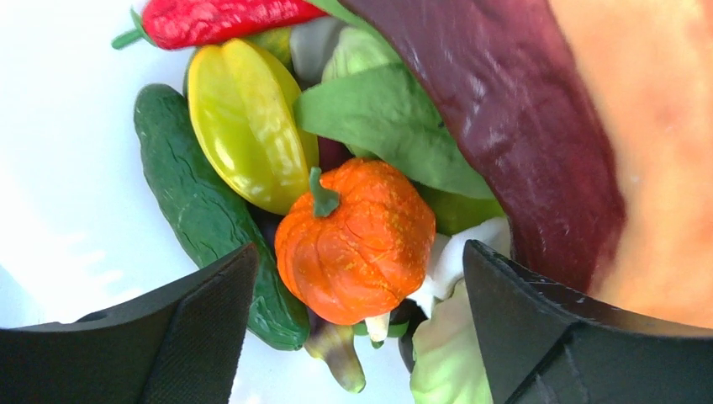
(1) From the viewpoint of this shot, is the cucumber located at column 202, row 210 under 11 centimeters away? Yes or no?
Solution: No
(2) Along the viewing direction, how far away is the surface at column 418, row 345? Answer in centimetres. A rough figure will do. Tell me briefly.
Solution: Somewhere near 16 centimeters.
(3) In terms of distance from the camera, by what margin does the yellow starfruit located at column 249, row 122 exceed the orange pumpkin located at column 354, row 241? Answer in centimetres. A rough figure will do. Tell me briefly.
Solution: 3 centimeters farther.
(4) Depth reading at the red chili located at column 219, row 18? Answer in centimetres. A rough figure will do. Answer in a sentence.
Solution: It's 18 centimeters away.
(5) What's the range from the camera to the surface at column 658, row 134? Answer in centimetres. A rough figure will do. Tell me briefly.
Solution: Maybe 9 centimeters.
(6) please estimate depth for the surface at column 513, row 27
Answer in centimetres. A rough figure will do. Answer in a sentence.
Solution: It's roughly 10 centimeters from the lens.
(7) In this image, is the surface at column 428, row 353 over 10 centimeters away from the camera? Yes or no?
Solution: Yes
